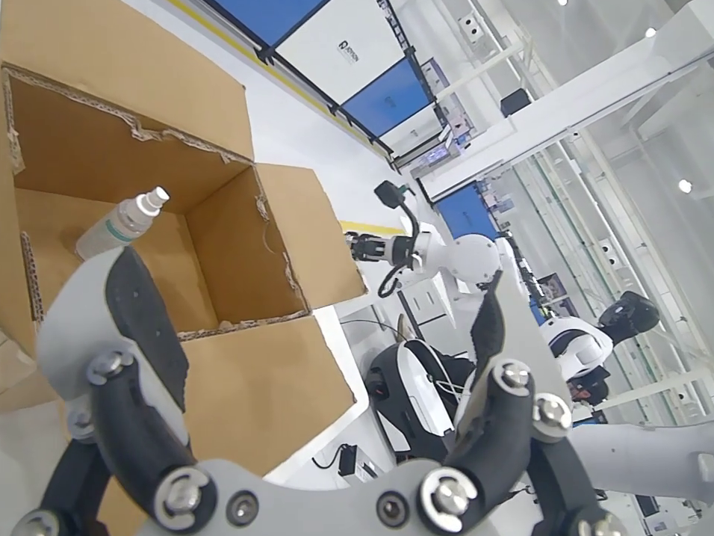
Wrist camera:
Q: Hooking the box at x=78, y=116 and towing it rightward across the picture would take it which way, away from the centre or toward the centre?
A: Toward the centre
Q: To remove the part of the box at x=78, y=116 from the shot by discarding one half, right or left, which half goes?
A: Left
